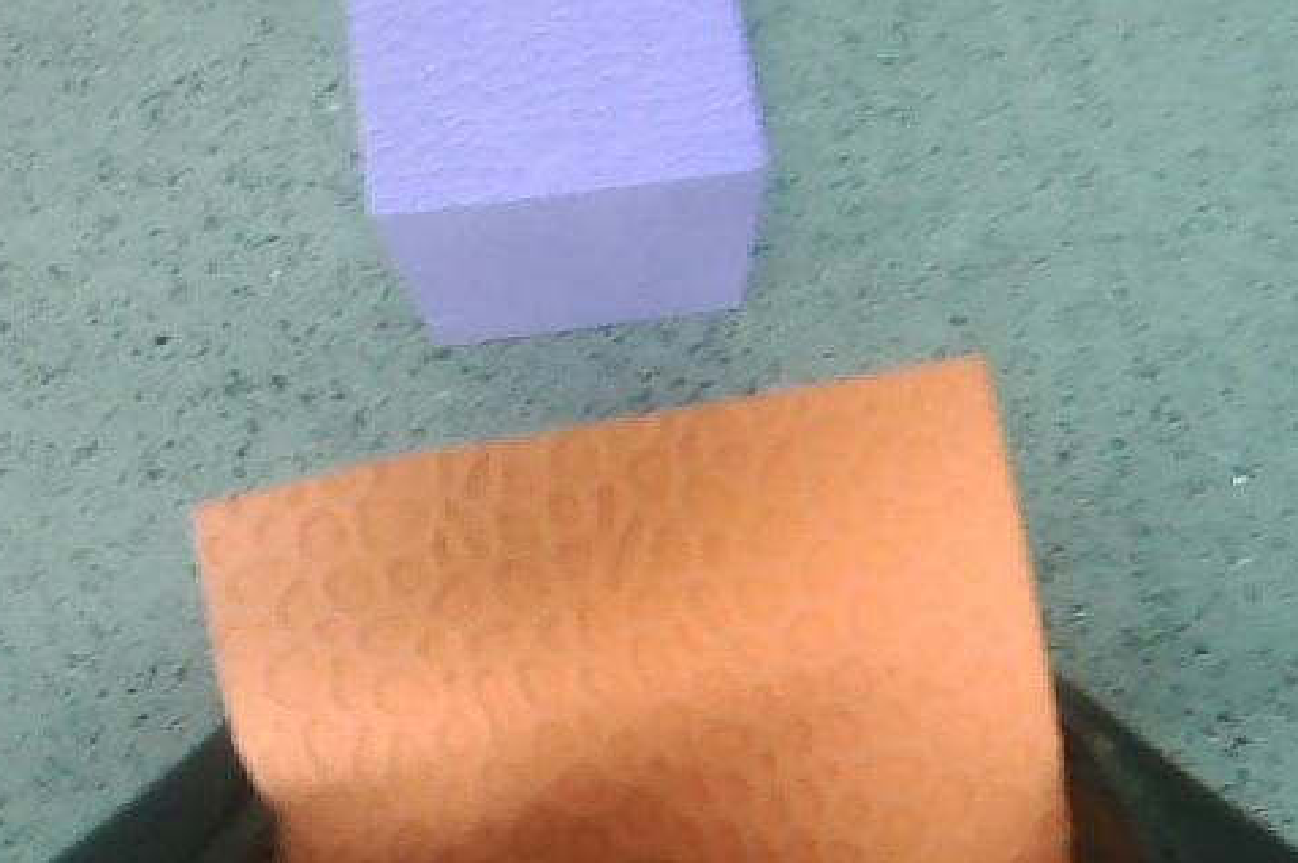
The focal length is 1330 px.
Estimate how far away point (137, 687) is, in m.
0.239
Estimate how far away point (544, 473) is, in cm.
9.9
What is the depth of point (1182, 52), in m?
0.271
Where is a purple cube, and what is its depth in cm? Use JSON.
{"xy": [560, 123], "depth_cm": 20.2}
